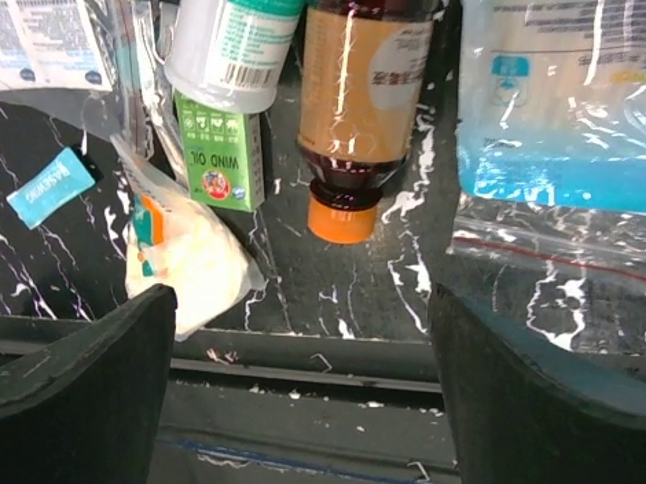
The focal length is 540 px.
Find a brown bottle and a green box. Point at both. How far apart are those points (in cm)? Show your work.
Brown bottle: at (353, 76), depth: about 17.8 cm
Green box: at (220, 158), depth: about 24.7 cm
Gap in the image plane: about 5.8 cm
Depth gap = 24.7 - 17.8 = 6.9 cm
Straight-line distance = sqrt(gap in the image plane^2 + depth gap^2) = sqrt(5.8^2 + 6.9^2) = 9.0 cm
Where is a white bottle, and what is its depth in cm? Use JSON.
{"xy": [243, 0], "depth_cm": 18.1}
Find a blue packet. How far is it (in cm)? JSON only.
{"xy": [608, 48], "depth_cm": 16.8}
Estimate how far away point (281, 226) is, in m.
0.272
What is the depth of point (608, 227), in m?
0.210
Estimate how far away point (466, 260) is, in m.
0.243
